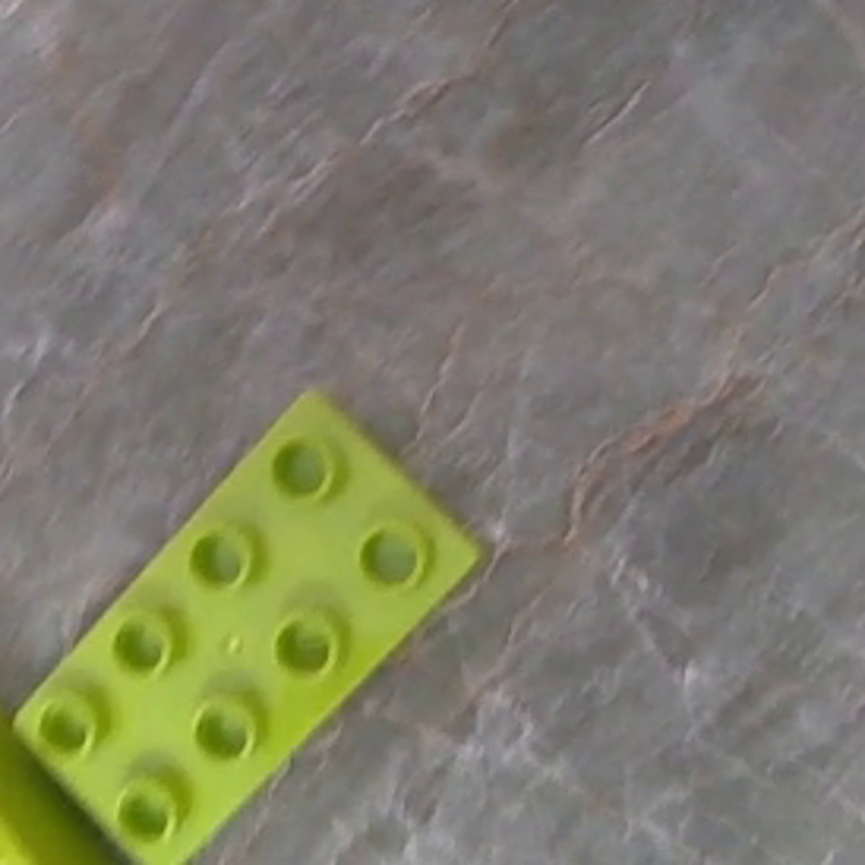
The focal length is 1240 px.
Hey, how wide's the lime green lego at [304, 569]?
roughly 1.2 inches

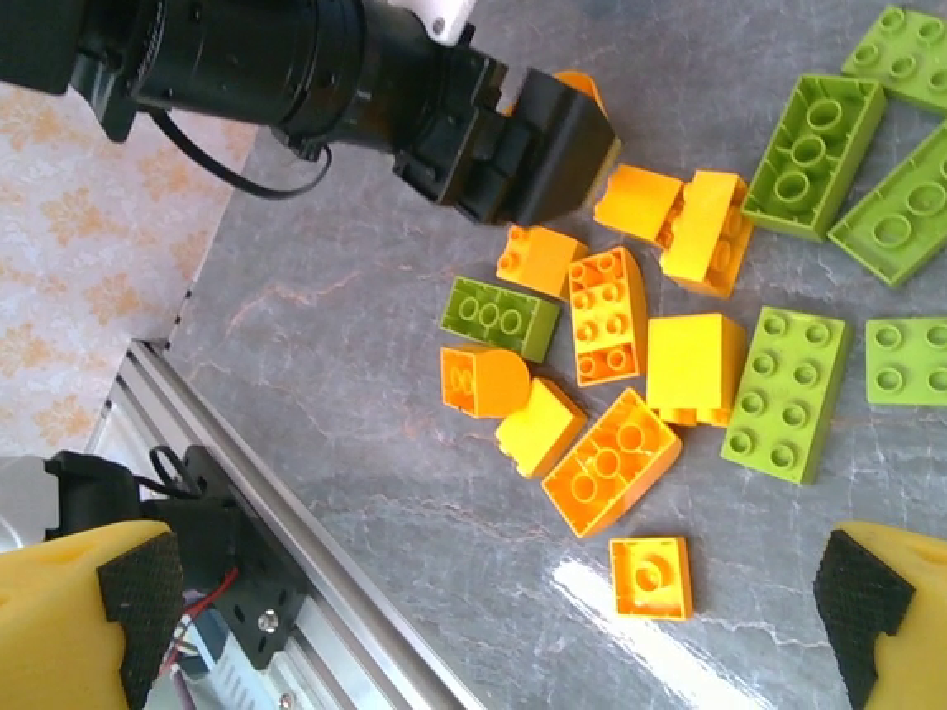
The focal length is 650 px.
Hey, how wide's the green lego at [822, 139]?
roughly 1.4 inches

